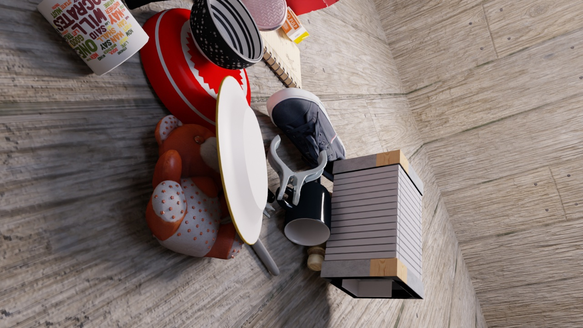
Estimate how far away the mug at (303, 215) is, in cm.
77.8
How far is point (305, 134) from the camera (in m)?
0.822
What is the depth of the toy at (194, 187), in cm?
52.7
